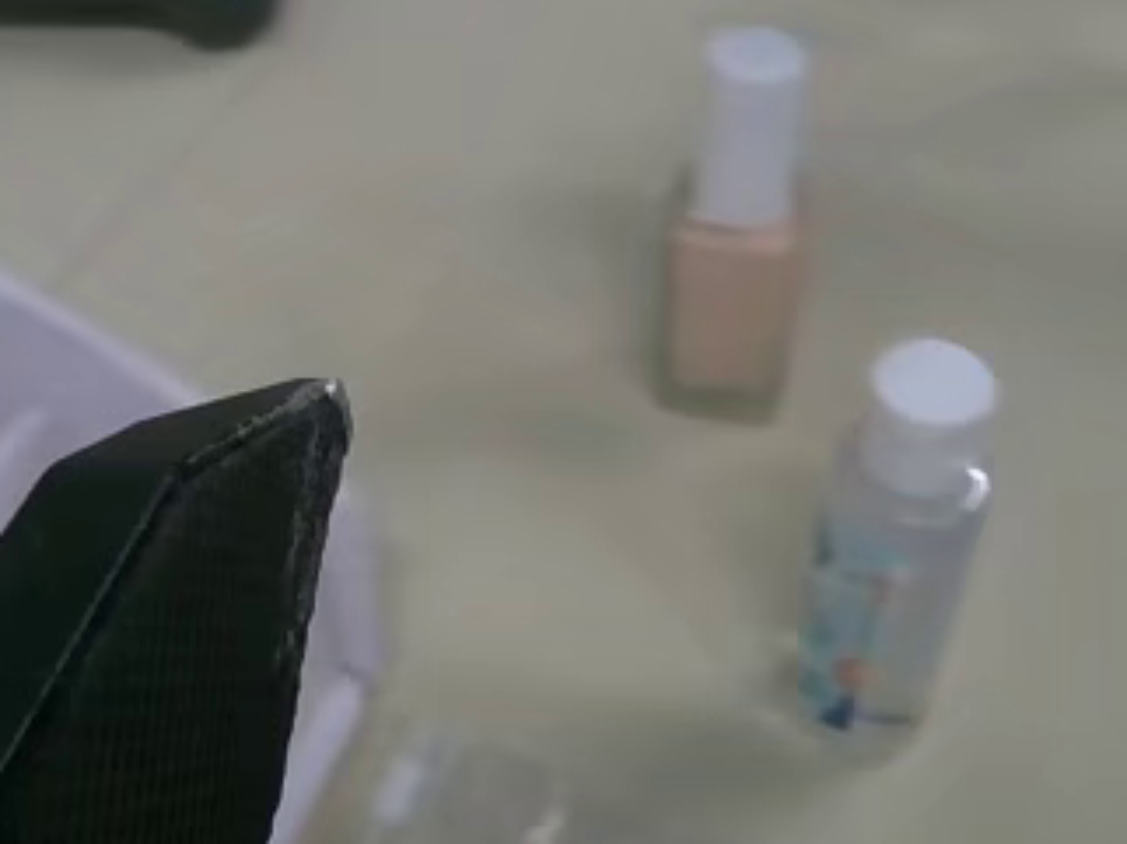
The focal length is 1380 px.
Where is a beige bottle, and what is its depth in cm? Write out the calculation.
Location: (736, 218)
Edge pixels: (674, 218), (800, 227)
Apparent size = sqrt((800 - 674)**2 + (227 - 218)**2) = 126 px
Physical size ~ 3.2 cm
Distance = focal length * physical size / apparent size = 1380 * 3.2 / 126 = 35.0 cm
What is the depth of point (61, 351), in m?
0.25
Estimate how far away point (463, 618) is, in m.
0.32
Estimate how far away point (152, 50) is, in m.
0.51
